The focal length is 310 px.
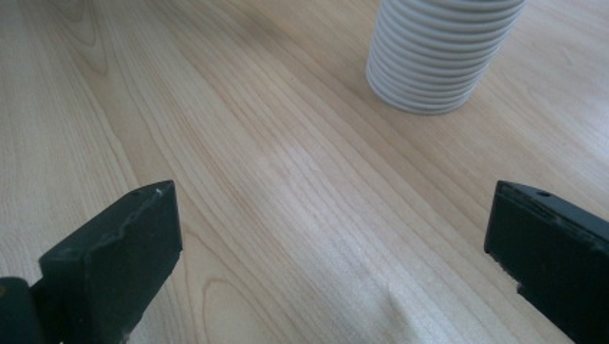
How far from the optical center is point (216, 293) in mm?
139

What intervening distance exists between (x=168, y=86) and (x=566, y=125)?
0.259 meters

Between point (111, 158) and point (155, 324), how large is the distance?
0.099m

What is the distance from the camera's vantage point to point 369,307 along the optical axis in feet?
0.447

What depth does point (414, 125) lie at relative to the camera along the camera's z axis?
19.3 cm

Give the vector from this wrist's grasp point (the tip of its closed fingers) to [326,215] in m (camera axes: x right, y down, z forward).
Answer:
(0.003, 0.014, 0.047)

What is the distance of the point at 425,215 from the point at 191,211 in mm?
121

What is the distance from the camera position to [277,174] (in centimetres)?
17.3

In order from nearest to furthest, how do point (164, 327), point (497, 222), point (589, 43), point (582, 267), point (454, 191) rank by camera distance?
point (582, 267) → point (497, 222) → point (164, 327) → point (454, 191) → point (589, 43)

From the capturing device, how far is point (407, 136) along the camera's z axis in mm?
188

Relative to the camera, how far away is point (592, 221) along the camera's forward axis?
6.5cm

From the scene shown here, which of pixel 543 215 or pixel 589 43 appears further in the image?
pixel 589 43

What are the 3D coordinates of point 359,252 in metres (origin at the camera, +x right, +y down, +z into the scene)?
(0.027, 0.039, 0.149)

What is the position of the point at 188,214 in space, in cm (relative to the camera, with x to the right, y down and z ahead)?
(-5.9, 2.1, 16.0)

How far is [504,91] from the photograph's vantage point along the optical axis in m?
0.211

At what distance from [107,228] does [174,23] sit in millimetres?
242

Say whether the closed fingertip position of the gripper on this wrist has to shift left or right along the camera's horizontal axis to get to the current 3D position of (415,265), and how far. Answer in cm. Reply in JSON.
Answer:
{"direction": "right", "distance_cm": 4.4}

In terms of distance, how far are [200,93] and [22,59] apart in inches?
5.58

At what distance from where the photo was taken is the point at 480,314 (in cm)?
13.5

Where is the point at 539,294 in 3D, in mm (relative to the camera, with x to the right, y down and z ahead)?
(55, 29, 72)

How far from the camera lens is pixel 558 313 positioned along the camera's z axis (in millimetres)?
68

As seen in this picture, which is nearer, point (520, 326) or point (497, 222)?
point (497, 222)

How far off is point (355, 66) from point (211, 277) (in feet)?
0.552

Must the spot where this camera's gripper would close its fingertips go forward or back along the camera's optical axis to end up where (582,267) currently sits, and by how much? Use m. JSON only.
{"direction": "back", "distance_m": 0.050}

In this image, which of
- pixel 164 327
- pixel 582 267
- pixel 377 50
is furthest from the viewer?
pixel 377 50

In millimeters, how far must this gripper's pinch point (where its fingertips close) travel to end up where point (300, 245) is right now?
48

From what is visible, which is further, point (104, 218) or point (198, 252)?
point (198, 252)
